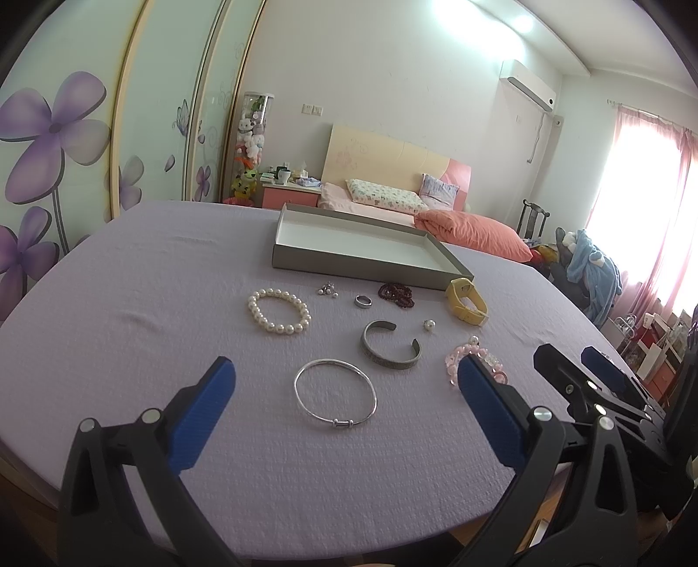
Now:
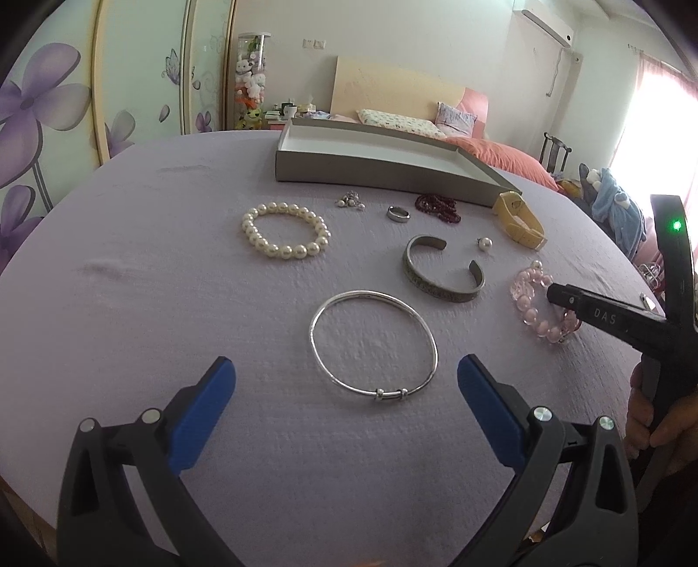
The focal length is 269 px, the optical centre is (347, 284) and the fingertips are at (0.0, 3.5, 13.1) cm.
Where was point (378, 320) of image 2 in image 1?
[339, 380]
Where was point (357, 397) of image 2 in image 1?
[321, 424]
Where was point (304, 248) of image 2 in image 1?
[292, 327]
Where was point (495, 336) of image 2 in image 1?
[424, 393]
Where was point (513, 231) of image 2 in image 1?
[458, 312]
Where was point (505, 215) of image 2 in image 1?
[453, 299]
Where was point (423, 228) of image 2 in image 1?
[381, 313]
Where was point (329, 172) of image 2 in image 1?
[313, 265]
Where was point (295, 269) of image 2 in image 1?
[285, 342]
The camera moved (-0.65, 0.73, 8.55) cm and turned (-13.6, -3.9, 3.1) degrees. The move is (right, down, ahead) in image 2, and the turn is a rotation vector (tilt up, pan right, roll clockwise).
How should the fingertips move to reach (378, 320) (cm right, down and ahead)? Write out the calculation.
In image 1: (339, 380)
Lens distortion: too large to triangulate
Depth by eye ~ 15.4 cm
Right of the camera = (x - centre x) * depth / focal length = (378 - 347) * 15.4 / 269 = 1.8 cm
Down from the camera = (y - centre y) * depth / focal length = (320 - 284) * 15.4 / 269 = 2.1 cm
Offset = (right, down, depth) - fingertips = (1.8, 2.1, 15.4) - (0.0, 3.5, 13.1) = (1.8, -1.4, 2.3) cm
Between the fingers? no
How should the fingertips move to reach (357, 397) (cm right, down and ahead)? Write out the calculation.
In image 1: (321, 424)
Lens distortion: too large to triangulate
Depth by eye ~ 11.9 cm
Right of the camera ~ 0.4 cm
Down from the camera ~ 5.4 cm
Offset = (right, down, depth) - fingertips = (0.4, 5.4, 11.9) - (0.0, 3.5, 13.1) = (0.4, 1.9, -1.2) cm
Between the fingers? maybe
